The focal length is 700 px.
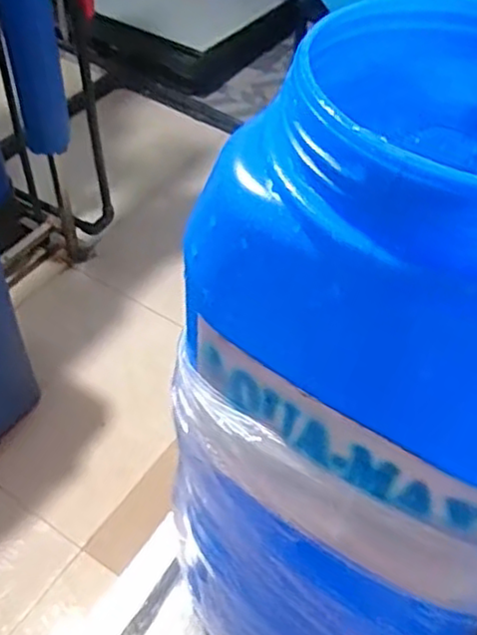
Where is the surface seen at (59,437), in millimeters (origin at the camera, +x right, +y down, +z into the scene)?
(-399, 267, 1539)

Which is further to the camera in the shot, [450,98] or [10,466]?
[10,466]

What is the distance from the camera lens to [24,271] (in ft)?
6.029

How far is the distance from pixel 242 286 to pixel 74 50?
1.448 metres

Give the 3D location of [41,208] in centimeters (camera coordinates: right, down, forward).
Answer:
(-53.2, -29.3, 185.6)

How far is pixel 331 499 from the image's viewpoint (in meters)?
0.247

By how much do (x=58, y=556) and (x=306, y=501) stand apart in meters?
1.236

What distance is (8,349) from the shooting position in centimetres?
143.6

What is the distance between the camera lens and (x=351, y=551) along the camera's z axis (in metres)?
0.256

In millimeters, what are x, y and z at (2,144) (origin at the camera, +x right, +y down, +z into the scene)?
(-627, -461, 1822)

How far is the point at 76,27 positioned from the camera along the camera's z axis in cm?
145.5

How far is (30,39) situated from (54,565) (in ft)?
3.463

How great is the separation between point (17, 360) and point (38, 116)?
1.761ft

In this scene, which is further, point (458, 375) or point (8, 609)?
point (8, 609)

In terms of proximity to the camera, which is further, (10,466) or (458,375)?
(10,466)

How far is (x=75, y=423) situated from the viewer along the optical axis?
154.9 cm

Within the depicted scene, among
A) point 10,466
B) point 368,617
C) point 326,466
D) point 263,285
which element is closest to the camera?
point 263,285

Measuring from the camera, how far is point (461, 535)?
0.230 m

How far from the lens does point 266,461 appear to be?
0.260 metres

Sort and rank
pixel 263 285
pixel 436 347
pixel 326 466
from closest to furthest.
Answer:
pixel 436 347
pixel 263 285
pixel 326 466

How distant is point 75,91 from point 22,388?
714 mm

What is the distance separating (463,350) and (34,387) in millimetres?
1470

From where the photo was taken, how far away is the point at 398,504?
23.6 centimetres
